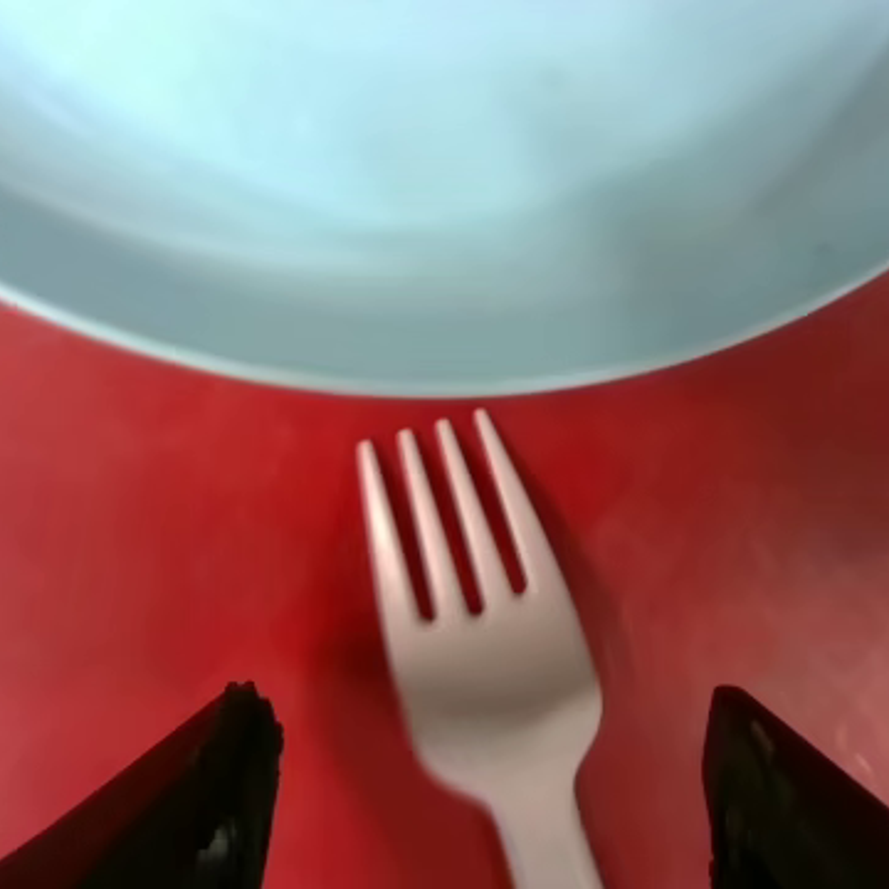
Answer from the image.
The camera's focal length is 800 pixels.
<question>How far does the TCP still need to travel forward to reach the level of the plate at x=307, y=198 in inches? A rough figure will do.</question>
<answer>around 1 in</answer>
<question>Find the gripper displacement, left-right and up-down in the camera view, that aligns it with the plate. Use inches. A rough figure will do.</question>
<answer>1 in left and 2 in up</answer>
